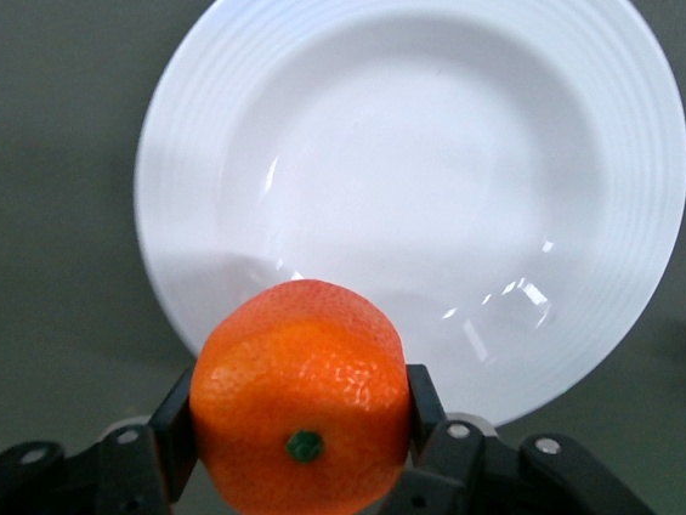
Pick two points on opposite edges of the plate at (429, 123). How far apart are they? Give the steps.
True span ≈ 21.1 cm
Opposite edges: (154, 95), (680, 217)
Span in the image = √((680 - 154)² + (217 - 95)²) = 540 px
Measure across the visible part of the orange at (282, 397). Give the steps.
True span ≈ 5.9 cm
Opposite edges: (190, 397), (408, 397)
Span in the image = 408 - 190 = 218 px
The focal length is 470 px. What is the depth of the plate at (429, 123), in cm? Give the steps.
Depth = focal length × true span / span in the image = 470 × 21.1 / 540 = 18.4 cm
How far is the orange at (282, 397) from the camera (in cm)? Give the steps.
Depth = focal length × true span / span in the image = 470 × 5.9 / 218 = 12.7 cm
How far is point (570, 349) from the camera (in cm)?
20.3
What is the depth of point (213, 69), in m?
0.18
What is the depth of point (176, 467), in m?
0.12
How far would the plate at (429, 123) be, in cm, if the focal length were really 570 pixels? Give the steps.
Depth = focal length × true span / span in the image = 570 × 21.1 / 540 = 22.3 cm
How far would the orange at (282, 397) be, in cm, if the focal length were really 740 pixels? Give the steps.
Depth = focal length × true span / span in the image = 740 × 5.9 / 218 = 20.0 cm
